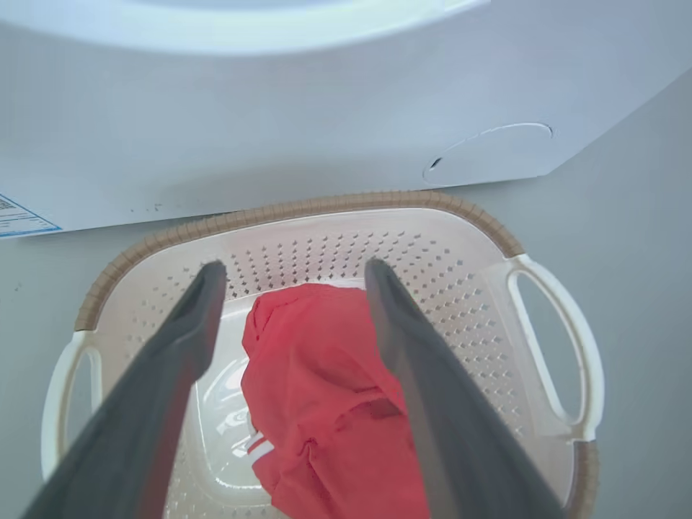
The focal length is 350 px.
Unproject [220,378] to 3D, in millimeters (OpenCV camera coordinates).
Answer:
(-126, 121, 349)

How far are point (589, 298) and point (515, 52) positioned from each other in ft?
1.051

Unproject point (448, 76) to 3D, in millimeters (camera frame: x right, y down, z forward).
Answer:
(64, -115, 228)

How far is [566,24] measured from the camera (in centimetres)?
20.2

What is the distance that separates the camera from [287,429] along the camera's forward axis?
288 millimetres

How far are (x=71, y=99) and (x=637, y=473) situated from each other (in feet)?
1.912

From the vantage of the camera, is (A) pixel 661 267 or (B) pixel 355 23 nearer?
(B) pixel 355 23

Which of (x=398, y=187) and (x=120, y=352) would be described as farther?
(x=398, y=187)

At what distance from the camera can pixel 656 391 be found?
404 mm

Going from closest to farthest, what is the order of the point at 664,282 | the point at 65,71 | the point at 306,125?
1. the point at 65,71
2. the point at 306,125
3. the point at 664,282

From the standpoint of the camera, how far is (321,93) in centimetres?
22.4

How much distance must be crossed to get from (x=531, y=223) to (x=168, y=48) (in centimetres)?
42.3

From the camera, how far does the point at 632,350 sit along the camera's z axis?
0.415 m

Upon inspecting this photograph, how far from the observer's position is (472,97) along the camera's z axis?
25.1cm

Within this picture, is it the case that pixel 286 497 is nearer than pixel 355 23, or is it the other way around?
pixel 355 23

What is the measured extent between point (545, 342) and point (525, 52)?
0.301 metres

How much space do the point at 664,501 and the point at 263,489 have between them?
1.298 feet

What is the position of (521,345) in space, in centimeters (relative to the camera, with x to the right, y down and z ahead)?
(13.3, 6.6, 28.9)

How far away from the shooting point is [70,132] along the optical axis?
0.713 feet

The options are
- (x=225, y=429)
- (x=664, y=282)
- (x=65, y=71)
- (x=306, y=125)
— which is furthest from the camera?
(x=664, y=282)

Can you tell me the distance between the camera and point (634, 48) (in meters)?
0.228

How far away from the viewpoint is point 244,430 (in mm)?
341

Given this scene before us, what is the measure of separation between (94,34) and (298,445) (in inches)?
11.75
